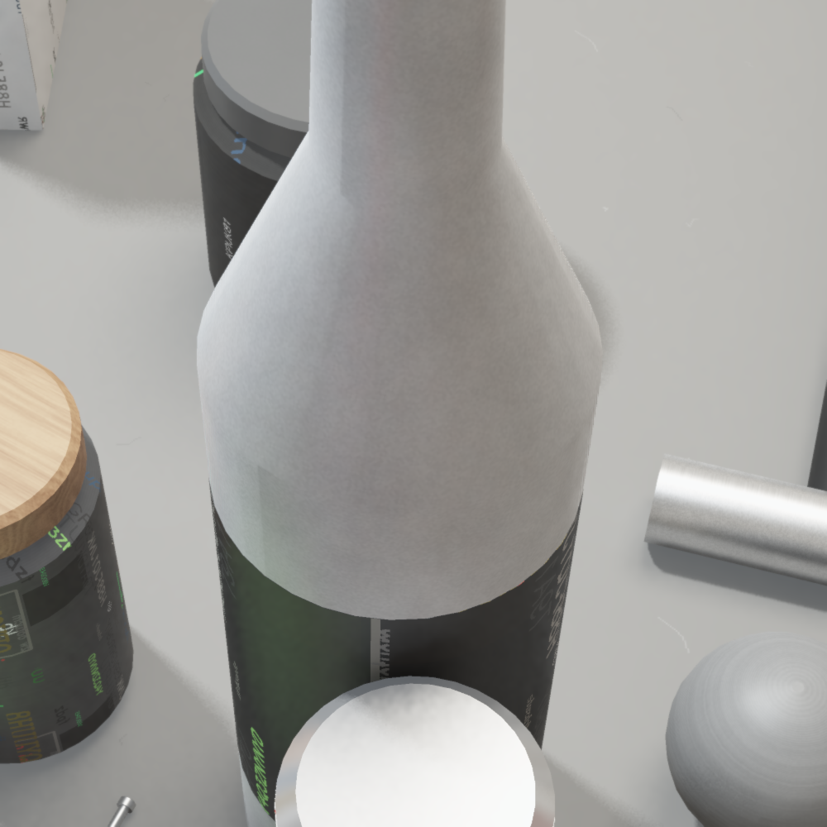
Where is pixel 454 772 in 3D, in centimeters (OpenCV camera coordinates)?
(0.8, 6.8, 34.6)

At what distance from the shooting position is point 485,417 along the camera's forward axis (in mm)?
315

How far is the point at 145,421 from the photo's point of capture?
56.7cm

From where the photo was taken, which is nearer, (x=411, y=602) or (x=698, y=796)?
(x=411, y=602)

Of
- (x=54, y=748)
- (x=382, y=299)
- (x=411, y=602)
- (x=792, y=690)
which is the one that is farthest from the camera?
(x=54, y=748)

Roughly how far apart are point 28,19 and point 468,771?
36.4 cm

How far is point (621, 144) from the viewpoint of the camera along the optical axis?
2.130 feet

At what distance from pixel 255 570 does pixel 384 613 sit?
28 mm

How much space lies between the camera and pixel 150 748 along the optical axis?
497 mm

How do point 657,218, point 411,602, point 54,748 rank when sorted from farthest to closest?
point 657,218
point 54,748
point 411,602

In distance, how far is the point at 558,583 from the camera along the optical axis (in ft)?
1.227

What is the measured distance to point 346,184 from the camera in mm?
294

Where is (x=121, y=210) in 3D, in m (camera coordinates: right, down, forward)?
(-0.099, -0.069, 0.623)

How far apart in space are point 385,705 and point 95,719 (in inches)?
6.23

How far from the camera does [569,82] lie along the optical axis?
0.669m

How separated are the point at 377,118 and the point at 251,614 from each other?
0.128 metres

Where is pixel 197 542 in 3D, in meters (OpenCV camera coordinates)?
(-0.064, 0.038, 0.539)

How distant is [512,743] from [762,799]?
11.9 cm

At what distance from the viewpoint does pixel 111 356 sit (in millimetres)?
583

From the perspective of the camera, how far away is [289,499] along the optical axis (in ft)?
1.072

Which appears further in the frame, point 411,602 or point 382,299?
point 411,602

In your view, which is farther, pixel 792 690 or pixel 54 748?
pixel 54 748

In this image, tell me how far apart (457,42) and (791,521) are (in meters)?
0.280
